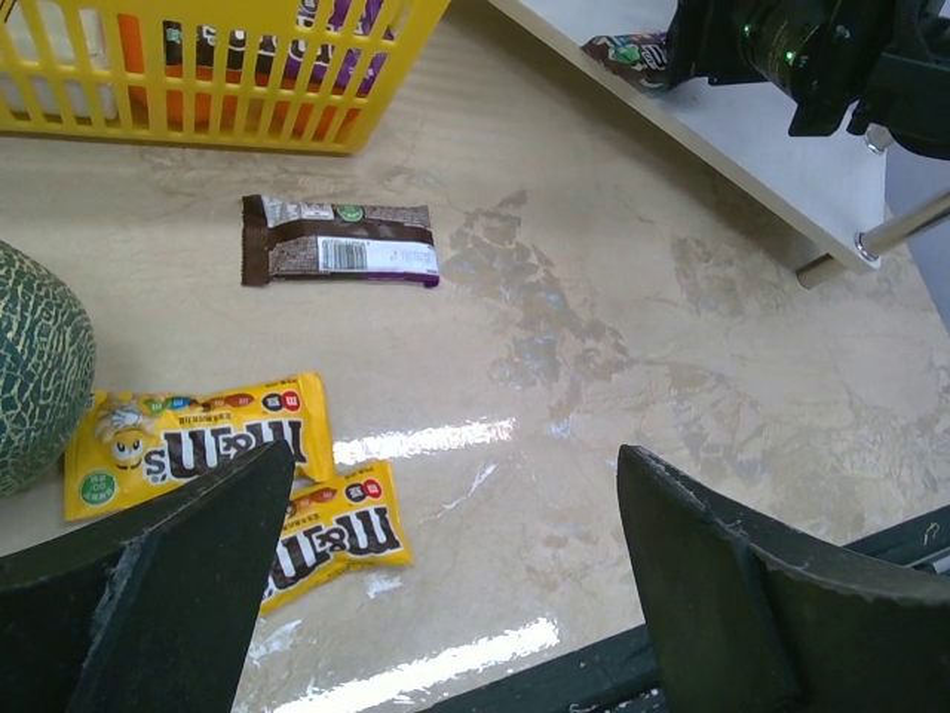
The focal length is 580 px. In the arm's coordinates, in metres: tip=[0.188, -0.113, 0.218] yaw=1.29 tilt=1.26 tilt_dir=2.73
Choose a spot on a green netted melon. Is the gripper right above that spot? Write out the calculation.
Green netted melon: pixel (48, 348)
Going straight down, the gripper lands at: (338, 530)
Error right in the image ≈ -0.126 m
Error up in the image ≈ 0.054 m
Image right, in the arm's axes = (cos(yaw), sin(yaw)) = (cos(1.29), sin(1.29)) = (0.277, 0.961)
Image up, in the arm's axes = (-sin(yaw), cos(yaw)) = (-0.961, 0.277)
Move = error right · image right + error up · image up = -0.126 · (0.277, 0.961) + 0.054 · (-0.961, 0.277) = (-0.087, -0.106) m
New position = tip + move = (0.188, -0.113) + (-0.087, -0.106) = (0.101, -0.219) m
Length of the move = √((-0.087)² + (-0.106)²) = 0.137 m
Lined up (within 0.02 m)? 0.137 ≥ 0.02, so no
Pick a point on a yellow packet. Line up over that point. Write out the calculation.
Yellow packet: pixel (137, 446)
Going straight down, the gripper lands at: (338, 530)
Error right in the image ≈ -0.101 m
Error up in the image ≈ 0.036 m
Image right, in the arm's axes = (cos(yaw), sin(yaw)) = (cos(1.29), sin(1.29)) = (0.277, 0.961)
Image up, in the arm's axes = (-sin(yaw), cos(yaw)) = (-0.961, 0.277)
Move = error right · image right + error up · image up = -0.101 · (0.277, 0.961) + 0.036 · (-0.961, 0.277) = (-0.063, -0.087) m
New position = tip + move = (0.188, -0.113) + (-0.063, -0.087) = (0.125, -0.200) m
Length of the move = √((-0.063)² + (-0.087)²) = 0.107 m
Lined up already (within 0.02 m)? 0.107 ≥ 0.02, so no
